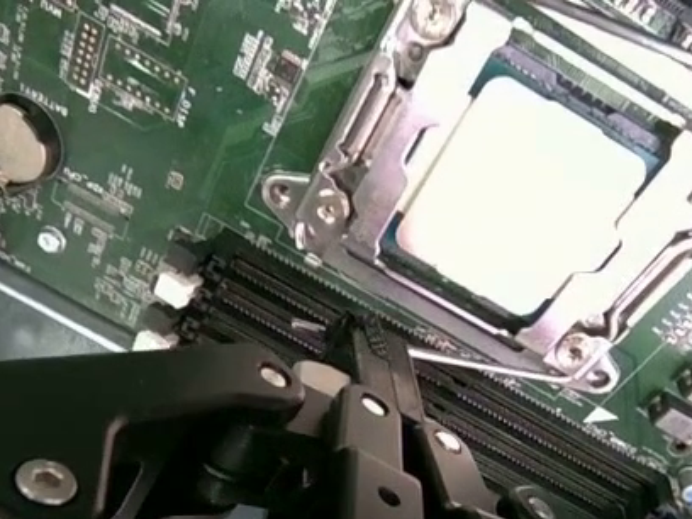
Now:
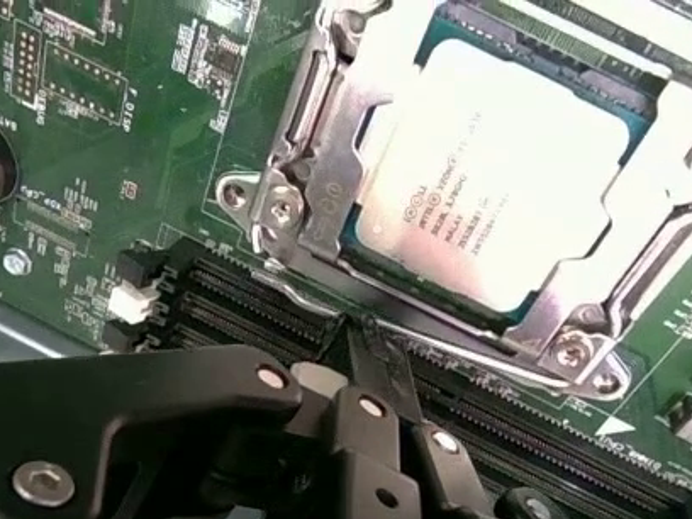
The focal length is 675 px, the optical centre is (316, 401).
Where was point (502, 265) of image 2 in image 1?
[521, 273]
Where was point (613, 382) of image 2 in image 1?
[604, 377]
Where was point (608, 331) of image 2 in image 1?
[606, 335]
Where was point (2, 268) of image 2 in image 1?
[36, 245]
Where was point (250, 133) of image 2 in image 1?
[301, 138]
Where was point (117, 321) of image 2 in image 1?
[160, 304]
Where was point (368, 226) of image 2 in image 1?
[407, 232]
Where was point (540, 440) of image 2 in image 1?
[535, 424]
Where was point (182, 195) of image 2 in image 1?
[227, 190]
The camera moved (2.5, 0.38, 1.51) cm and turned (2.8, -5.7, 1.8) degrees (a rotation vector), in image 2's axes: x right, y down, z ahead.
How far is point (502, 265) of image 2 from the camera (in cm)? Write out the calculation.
Match in image 1: (521, 273)
Lens distortion: small
Without the rotation = (521, 273) rotated by (-2.8, 5.7, -1.8) degrees = (591, 295)
Parallax in x = 591 - 502 = 89 px
Pixels from centre = 591 - 316 = 275 px
Depth = (focal length * move right - pixels from centre * move ahead) / parallax = (675 * 2.5 - 275 * 1.51) / 89 = (1687.5 - 415.25) / 89 = 1272.25 / 89 = 14.3 cm
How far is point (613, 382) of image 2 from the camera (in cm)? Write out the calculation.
Match in image 1: (604, 377)
Lens distortion: small
Without the rotation = (604, 377) rotated by (-2.8, 5.7, -1.8) degrees = (686, 399)
Parallax in x = 686 - 613 = 73 px
Pixels from centre = 686 - 316 = 370 px
Depth = (focal length * move right - pixels from centre * move ahead) / parallax = (675 * 2.5 - 370 * 1.51) / 73 = (1687.5 - 558.7) / 73 = 1128.8 / 73 = 15.5 cm
